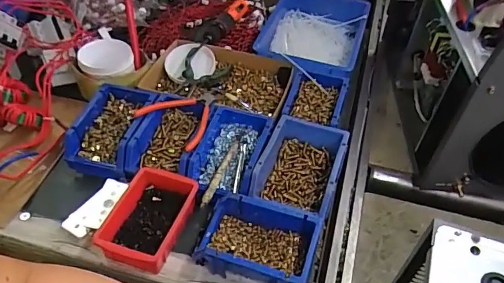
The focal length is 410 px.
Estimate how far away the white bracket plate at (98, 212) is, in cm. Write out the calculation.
Endpoints: (72, 234), (126, 183)
Actual size ≈ 11.4 cm
Size in pixels = √((126 - 72)² + (234 - 183)²) = 74 px
Depth = focal length × actual size / size in pixels = 410 × 11.4 / 74 = 63.2 cm
